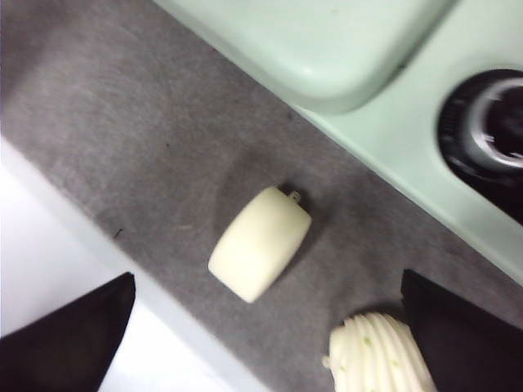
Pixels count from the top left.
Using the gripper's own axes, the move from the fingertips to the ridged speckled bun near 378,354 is 55 mm to the right, 73 mm down and 43 mm forward.
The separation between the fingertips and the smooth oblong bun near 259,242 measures 69 mm.
